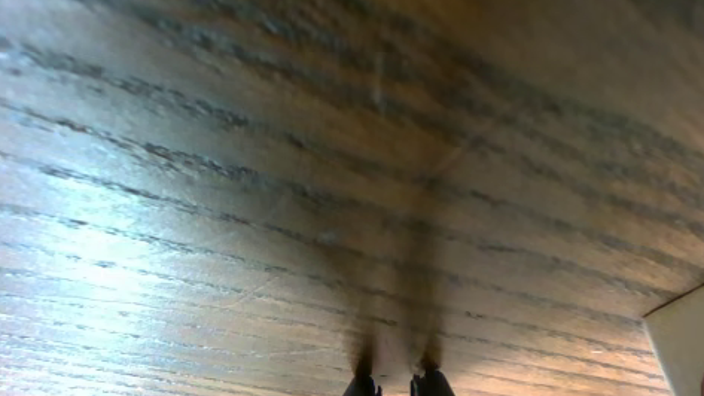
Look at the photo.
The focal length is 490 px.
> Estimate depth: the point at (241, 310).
about 7.0 centimeters
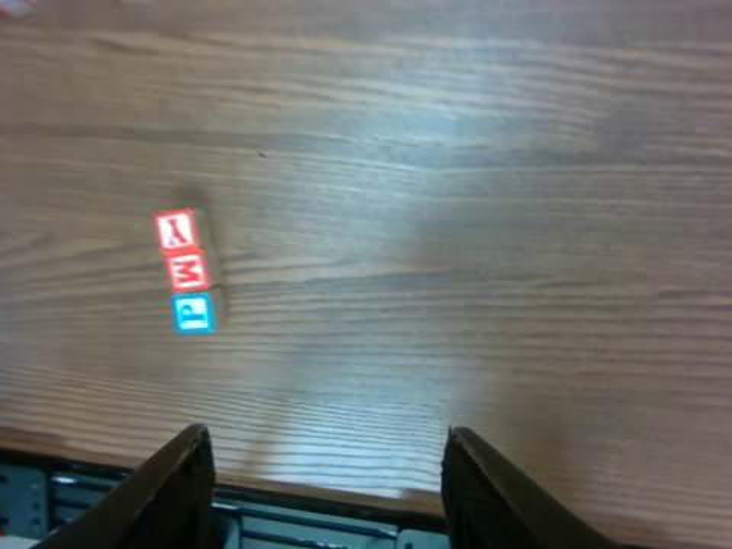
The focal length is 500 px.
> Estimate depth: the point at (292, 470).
about 41.5 centimeters
